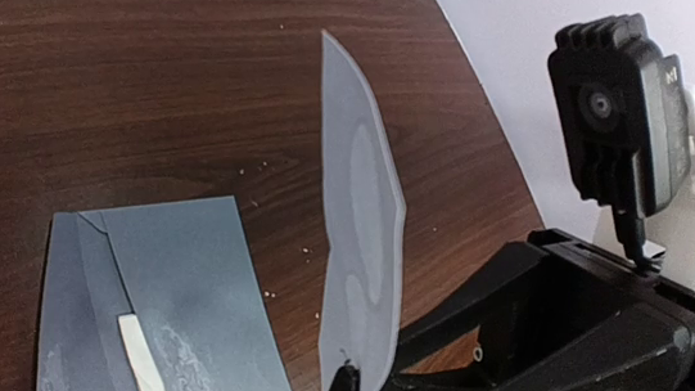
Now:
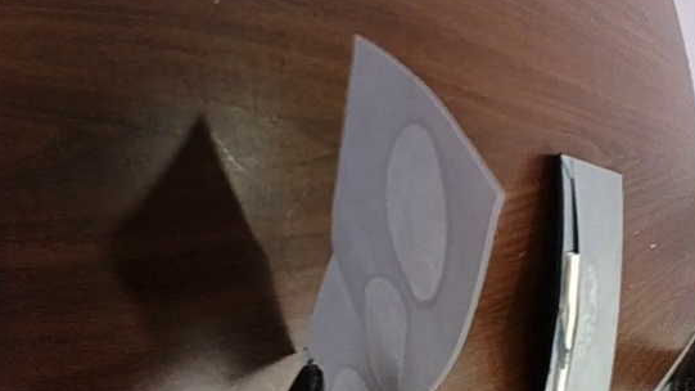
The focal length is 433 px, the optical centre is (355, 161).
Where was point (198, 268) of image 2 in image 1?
out of view
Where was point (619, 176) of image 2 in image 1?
[231, 198]
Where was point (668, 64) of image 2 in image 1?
[385, 28]
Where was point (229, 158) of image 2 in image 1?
out of view
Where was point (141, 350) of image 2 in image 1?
out of view
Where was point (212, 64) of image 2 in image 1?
out of view
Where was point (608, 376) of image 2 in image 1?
out of view
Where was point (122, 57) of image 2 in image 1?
out of view
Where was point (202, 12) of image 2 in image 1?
out of view
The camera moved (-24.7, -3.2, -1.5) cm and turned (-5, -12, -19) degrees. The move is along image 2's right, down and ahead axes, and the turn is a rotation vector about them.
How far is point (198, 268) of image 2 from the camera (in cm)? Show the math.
Match in image 1: out of view, so can't triangulate
Estimated depth ≈ 13.2 cm
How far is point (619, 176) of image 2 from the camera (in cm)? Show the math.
Match in image 1: (231, 198)
Lens distortion: too large to triangulate
Estimated depth ≈ 31.9 cm
